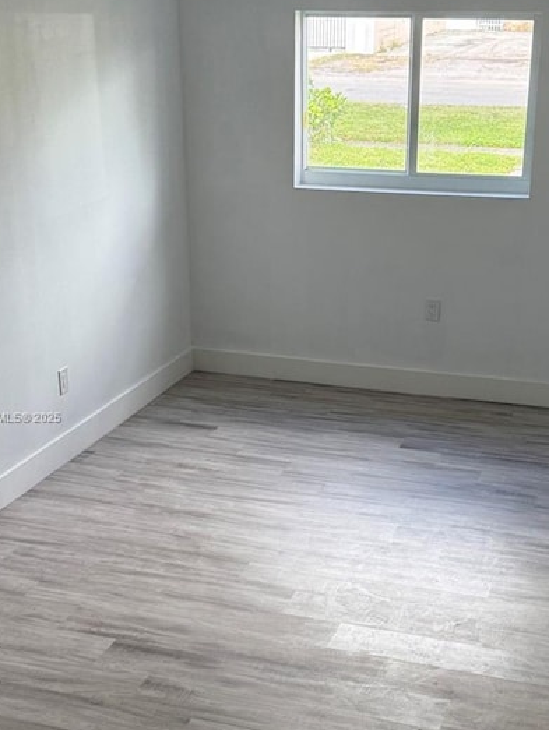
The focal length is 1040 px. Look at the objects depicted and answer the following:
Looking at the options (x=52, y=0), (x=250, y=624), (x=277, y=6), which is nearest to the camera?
(x=250, y=624)

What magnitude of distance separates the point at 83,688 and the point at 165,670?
9.6 inches

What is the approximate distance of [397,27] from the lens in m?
4.97

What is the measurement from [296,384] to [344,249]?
78cm

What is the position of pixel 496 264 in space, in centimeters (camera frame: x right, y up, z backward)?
(109, 49, -505)

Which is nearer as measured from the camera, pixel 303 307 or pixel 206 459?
pixel 206 459

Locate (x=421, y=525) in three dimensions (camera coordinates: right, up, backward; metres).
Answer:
(0.57, -0.62, -3.97)

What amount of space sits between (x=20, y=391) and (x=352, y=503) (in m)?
1.41

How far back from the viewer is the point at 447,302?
5205 mm

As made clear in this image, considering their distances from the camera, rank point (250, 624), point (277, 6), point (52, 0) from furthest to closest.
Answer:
point (277, 6)
point (52, 0)
point (250, 624)

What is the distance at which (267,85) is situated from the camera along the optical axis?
5191mm

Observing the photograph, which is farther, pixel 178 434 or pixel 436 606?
pixel 178 434

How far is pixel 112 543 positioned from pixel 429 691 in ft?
4.65

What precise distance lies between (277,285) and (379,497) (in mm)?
1647

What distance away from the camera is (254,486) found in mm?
4321

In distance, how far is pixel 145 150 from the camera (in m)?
5.06

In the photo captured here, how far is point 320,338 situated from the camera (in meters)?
5.51

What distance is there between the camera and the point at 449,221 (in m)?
5.08

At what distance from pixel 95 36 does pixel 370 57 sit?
134cm

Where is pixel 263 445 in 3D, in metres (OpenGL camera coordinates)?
(-0.05, -0.37, -4.75)

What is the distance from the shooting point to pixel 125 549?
12.5 ft

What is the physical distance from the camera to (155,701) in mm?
2947

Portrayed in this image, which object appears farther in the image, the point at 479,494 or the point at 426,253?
the point at 426,253
